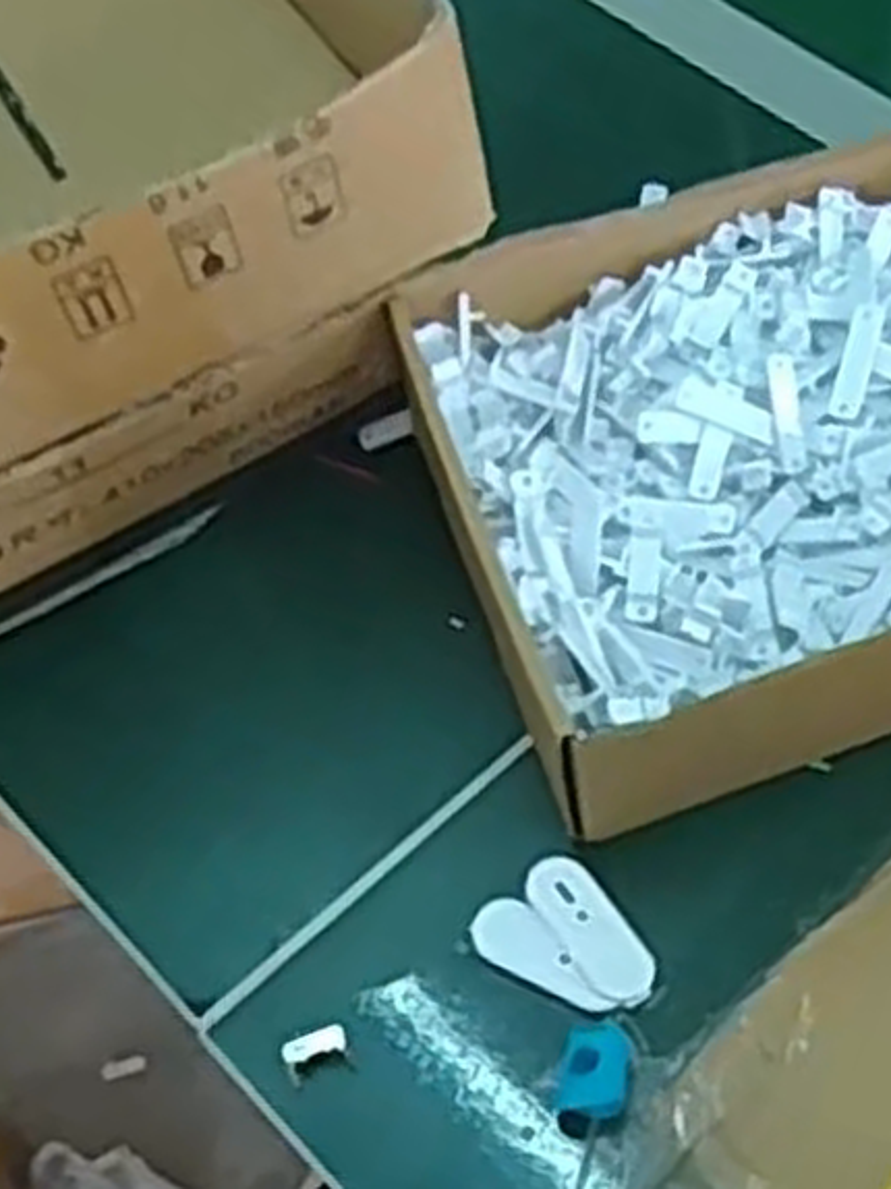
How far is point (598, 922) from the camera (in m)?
0.457
